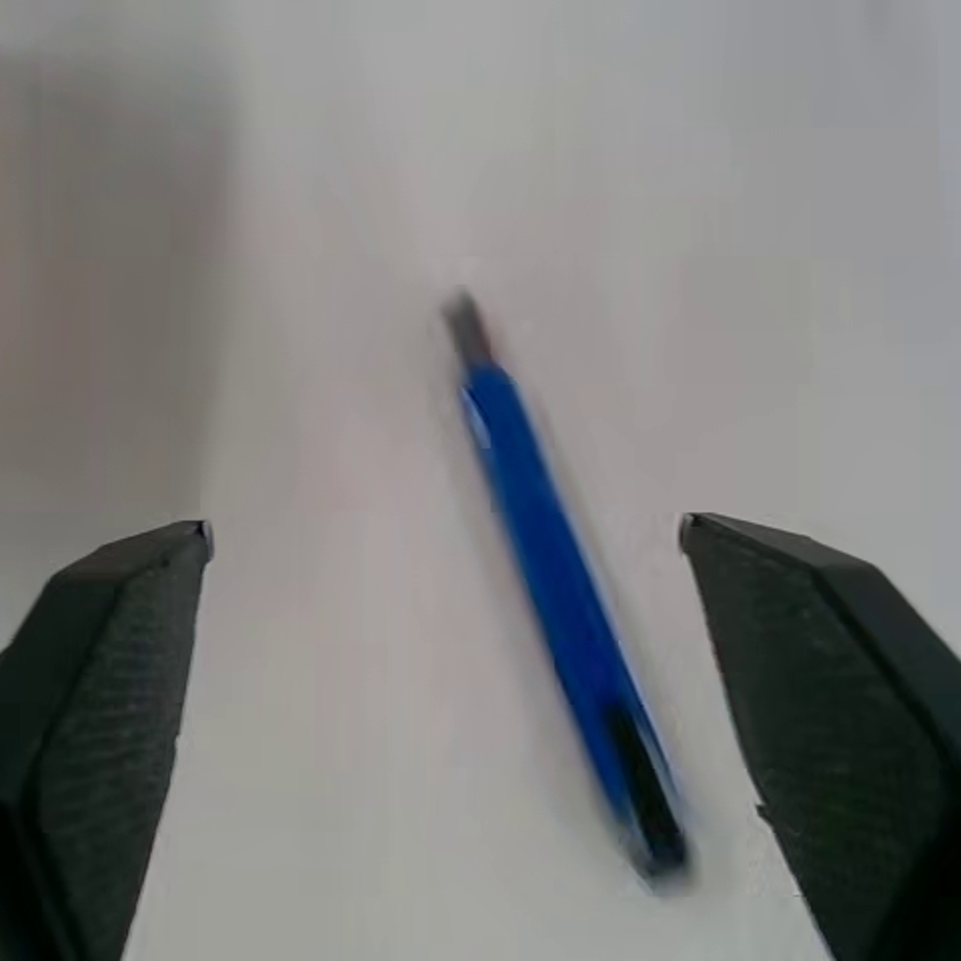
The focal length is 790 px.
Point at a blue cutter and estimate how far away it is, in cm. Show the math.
Position in the image: (555, 581)
Edge pixels: (448, 304), (672, 872)
Size in the image = sqrt((672 - 448)^2 + (872 - 304)^2) = 611 px
True size: about 13.5 cm
Depth = focal length * true size / size in the image = 790 * 13.5 / 611 = 17.5 cm
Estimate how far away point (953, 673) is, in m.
0.064
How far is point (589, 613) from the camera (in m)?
0.166
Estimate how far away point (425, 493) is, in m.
0.180
